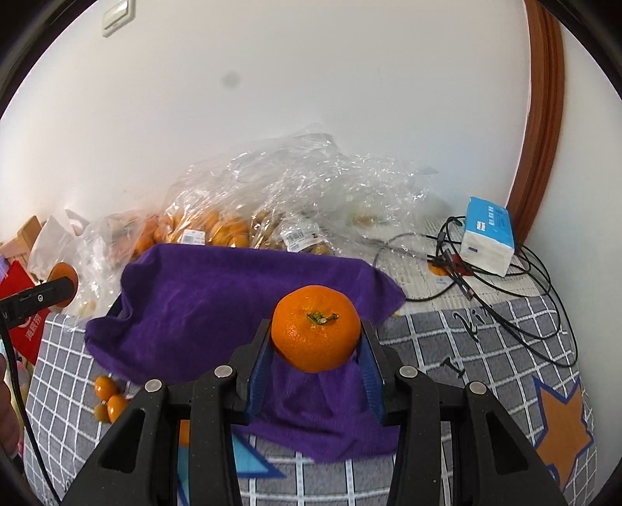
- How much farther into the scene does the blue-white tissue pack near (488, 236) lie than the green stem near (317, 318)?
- 18.2 centimetres
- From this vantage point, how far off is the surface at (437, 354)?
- 21.9 centimetres
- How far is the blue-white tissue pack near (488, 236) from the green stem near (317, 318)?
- 31.8 centimetres
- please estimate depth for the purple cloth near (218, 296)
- 29.3 centimetres
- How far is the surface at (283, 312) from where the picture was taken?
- 10.6 centimetres
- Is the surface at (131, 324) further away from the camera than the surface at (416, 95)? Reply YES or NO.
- NO
